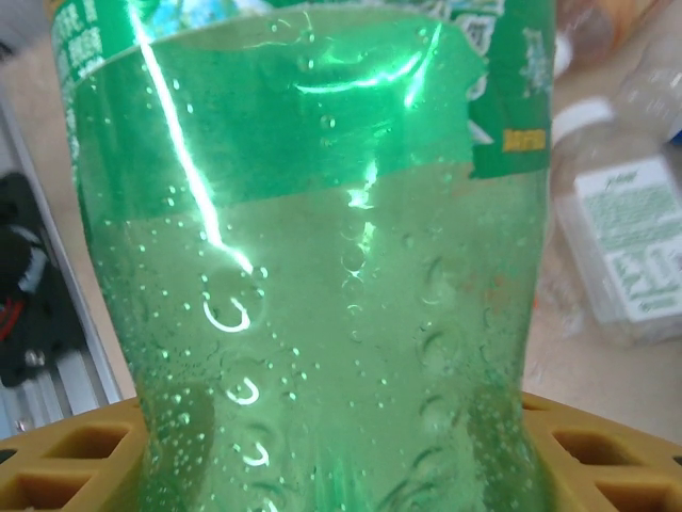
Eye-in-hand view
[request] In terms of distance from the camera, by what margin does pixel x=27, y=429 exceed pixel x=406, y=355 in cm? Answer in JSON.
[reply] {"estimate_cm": 26.7}
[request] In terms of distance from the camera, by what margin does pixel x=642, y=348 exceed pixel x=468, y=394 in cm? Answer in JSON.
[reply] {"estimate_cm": 20.4}
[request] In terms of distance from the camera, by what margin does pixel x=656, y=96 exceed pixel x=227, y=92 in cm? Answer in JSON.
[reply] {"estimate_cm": 22.0}
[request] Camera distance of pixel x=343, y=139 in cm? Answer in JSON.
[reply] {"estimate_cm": 5.0}
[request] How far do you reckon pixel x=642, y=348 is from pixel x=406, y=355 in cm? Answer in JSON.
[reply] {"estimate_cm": 28.2}
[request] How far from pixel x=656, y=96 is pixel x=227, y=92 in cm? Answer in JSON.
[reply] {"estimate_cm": 32.1}
